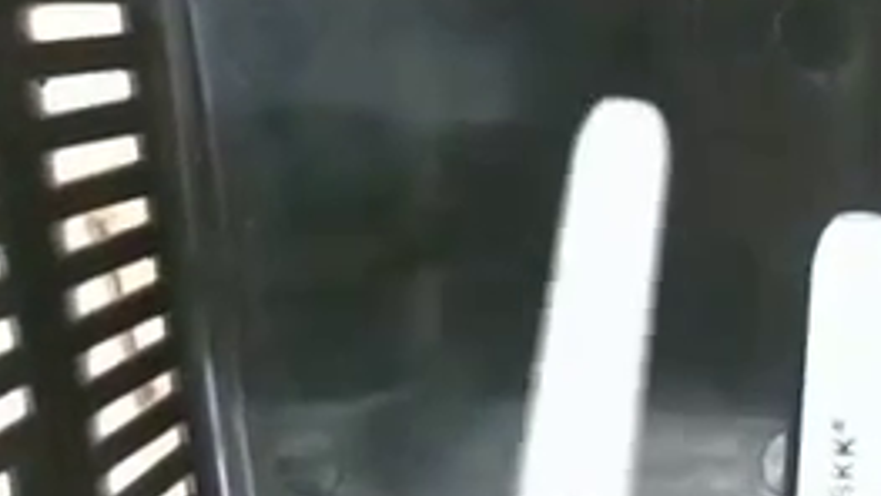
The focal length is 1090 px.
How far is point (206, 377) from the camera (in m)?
0.131
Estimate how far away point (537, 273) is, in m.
0.128
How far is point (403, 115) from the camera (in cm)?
12.3
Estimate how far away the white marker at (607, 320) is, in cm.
12.6
